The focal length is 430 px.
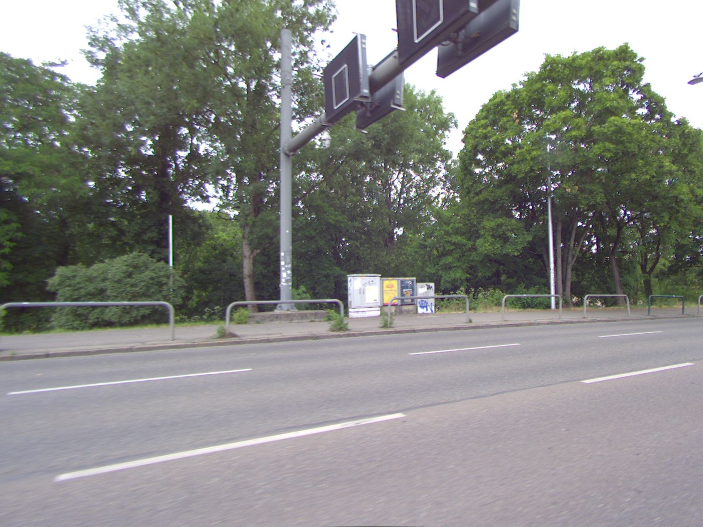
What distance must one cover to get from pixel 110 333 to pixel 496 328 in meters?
9.78

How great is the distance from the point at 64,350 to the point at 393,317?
8446 millimetres

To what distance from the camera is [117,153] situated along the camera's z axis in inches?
759

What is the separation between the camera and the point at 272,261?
27876 millimetres

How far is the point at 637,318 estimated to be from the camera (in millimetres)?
15629

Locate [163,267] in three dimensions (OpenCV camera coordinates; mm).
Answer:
(-5972, 129, 14232)

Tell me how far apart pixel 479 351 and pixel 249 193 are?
10785mm

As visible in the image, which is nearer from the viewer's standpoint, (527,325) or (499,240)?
(527,325)

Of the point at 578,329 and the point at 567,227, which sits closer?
the point at 578,329

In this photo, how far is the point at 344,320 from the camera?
460 inches

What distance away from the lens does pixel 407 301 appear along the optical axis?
1612 centimetres

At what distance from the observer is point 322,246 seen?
26414 millimetres

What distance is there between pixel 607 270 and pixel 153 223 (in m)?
26.9

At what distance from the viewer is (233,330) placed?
34.1ft

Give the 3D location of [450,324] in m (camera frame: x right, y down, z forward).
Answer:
(2.97, 1.76, 12.80)

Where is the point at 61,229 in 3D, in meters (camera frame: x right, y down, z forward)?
(-15.57, -1.76, 24.39)

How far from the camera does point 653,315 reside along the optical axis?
17.2 m

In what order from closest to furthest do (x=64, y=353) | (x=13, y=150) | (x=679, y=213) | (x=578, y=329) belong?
(x=64, y=353) < (x=578, y=329) < (x=13, y=150) < (x=679, y=213)

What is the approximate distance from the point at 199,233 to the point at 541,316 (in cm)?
1732

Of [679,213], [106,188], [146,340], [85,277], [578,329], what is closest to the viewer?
[146,340]

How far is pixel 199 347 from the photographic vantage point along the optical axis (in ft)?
30.1

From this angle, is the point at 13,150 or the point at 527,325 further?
the point at 13,150

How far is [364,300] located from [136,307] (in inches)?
279
